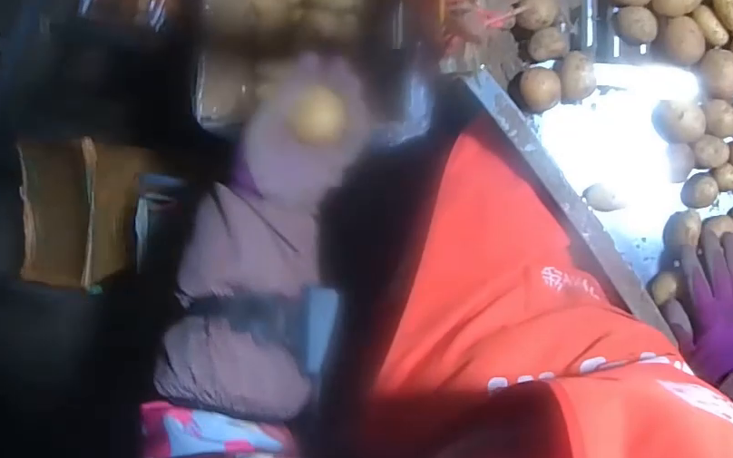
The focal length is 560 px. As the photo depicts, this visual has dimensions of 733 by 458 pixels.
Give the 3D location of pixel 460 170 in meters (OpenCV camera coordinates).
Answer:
(0.099, -0.061, 0.584)

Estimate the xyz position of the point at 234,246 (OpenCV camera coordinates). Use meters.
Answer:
(-0.098, 0.013, 0.410)

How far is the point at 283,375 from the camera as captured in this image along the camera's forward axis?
397 mm

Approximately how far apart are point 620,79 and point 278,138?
0.37m

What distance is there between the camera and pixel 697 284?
1.584ft

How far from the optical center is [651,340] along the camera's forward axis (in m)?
0.43

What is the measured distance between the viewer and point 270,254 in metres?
0.42

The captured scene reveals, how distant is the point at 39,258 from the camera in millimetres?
860

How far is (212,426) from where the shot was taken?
0.35 metres

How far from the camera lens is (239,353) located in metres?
0.38

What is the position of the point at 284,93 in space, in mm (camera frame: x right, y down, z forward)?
(-68, -114, 455)

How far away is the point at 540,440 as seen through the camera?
0.712 feet

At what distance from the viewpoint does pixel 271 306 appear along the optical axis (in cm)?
41.6
